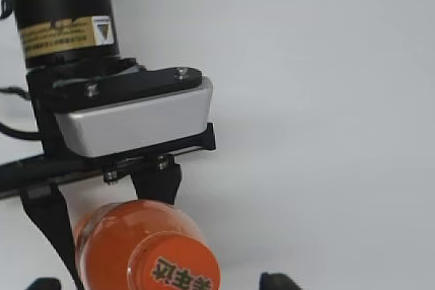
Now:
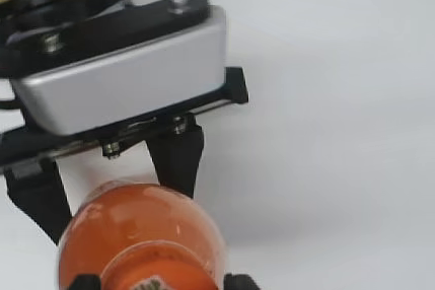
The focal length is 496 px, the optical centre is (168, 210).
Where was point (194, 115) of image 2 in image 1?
[173, 156]
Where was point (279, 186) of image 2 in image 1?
[237, 223]
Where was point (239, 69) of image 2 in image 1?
[211, 124]
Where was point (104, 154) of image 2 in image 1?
[105, 180]
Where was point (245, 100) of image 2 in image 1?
[213, 148]
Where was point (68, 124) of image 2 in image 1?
[93, 149]
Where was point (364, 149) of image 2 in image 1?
[306, 197]
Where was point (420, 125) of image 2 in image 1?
[350, 180]
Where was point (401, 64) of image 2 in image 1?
[335, 131]
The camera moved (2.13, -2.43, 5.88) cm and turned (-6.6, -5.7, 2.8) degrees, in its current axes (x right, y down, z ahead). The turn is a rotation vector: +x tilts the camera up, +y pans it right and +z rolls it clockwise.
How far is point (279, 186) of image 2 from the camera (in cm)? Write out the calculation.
Same point in image 1: (237, 223)
Lens distortion: small
Without the rotation = (237, 223) rotated by (6.6, 5.7, -2.8) degrees = (288, 161)
Disparity in y = 161 - 186 = -25 px
Pixels from centre = 161 - 210 = -49 px
Depth = (focal length * move down - pixels from centre * move ahead) / disparity = (496 * (-2.43) - (-49) * 5.88) / (-25) = (-1205.28 - (-288.12)) / (-25) = -917.16 / (-25) = 36.7 cm
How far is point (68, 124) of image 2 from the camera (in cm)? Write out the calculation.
Same point in image 1: (93, 149)
Lens distortion: small
Without the rotation = (93, 149) rotated by (6.6, 5.7, -2.8) degrees = (138, 93)
Disparity in x = 138 - 68 = 70 px
Pixels from centre = 138 - 168 = -30 px
Depth = (focal length * move right - pixels from centre * move ahead) / disparity = (496 * 2.13 - (-30) * 5.88) / 70 = (1056.48 - (-176.4)) / 70 = 1232.88 / 70 = 17.6 cm
